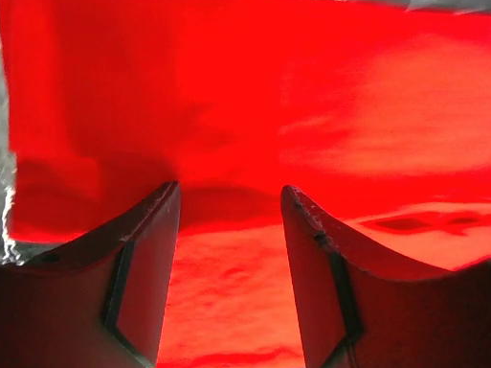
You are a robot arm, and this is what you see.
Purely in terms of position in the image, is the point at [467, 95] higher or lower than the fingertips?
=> The point at [467, 95] is higher in the image.
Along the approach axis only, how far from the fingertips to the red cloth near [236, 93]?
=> About 2.3 cm along the axis.
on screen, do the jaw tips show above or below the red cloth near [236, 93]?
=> In the shot, the jaw tips are below the red cloth near [236, 93].
